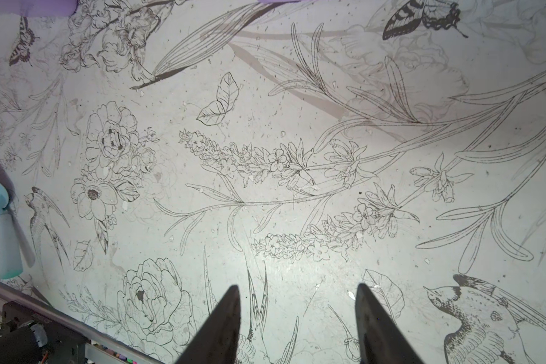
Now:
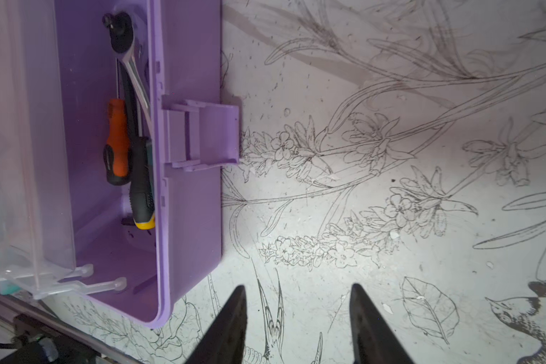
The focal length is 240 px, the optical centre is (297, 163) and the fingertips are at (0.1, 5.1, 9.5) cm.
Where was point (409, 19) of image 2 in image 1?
[376, 76]
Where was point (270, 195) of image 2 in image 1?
[264, 199]
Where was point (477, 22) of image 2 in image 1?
[422, 84]
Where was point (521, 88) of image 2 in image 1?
[449, 132]
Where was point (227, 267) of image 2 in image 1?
[222, 259]
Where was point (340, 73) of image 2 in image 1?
[325, 108]
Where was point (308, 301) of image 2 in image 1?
[289, 289]
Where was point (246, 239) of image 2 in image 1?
[241, 235]
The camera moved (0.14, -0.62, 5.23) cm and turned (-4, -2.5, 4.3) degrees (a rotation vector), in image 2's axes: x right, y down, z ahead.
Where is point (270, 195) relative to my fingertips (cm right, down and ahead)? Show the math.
Same point in image 1: (264, 199)
Lens distortion: small, but non-square pixels can throw off triangulation
Depth by eye ≈ 21.2 cm
Right of the camera = (x - centre x) · depth / focal length = (270 - 297) · 21.2 / 240 = -2.4 cm
Down from the camera = (y - centre y) · depth / focal length = (195 - 163) · 21.2 / 240 = 2.8 cm
Offset = (right, down, depth) - fingertips = (-2.4, 2.8, 21.2) - (0.1, 5.1, 9.5) = (-2.5, -2.3, 11.7) cm
Between the fingers? no
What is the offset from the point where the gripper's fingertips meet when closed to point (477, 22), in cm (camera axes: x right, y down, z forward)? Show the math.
Same point in image 1: (422, 84)
Lens distortion: small
With the camera's turn undone = (422, 84) rotated by (4, 2.5, -4.3) degrees = (432, 53)
Parallax in x = 432 - 477 = -45 px
Pixels from centre = 432 - 297 = 135 px
Depth = (focal length · move right - pixels from centre · move ahead) / parallax = (240 · 0.14 - 135 · 5.23) / (-45) = (33.6 - 706.05) / (-45) = -672.45 / (-45) = 14.9 cm
Right of the camera ≈ 11.2 cm
Down from the camera ≈ -8.1 cm
Offset = (right, down, depth) - fingertips = (11.2, -8.1, 14.9) - (0.1, 5.1, 9.5) = (11.1, -13.2, 5.4) cm
Between the fingers? no
